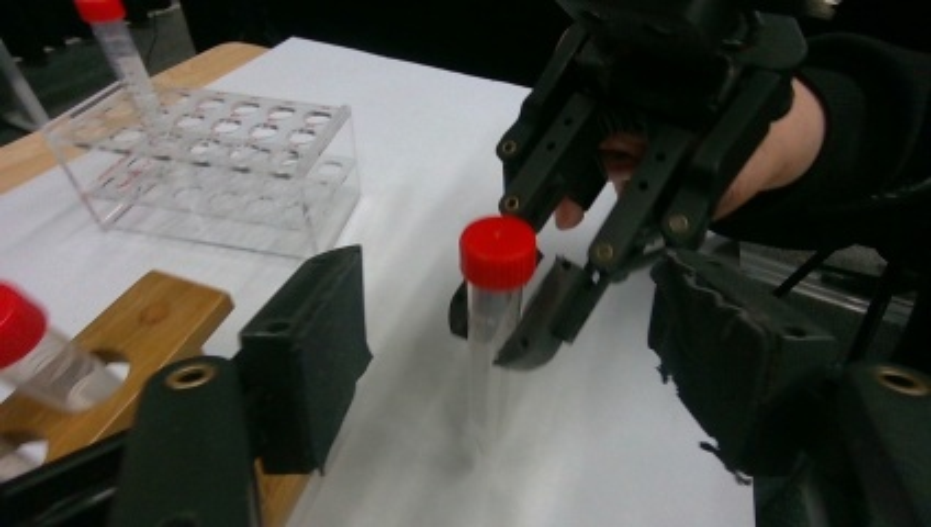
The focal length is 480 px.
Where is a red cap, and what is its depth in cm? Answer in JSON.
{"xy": [499, 238], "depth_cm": 12.8}
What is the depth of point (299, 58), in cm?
52.3
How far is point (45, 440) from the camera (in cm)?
13.6
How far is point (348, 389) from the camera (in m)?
0.092
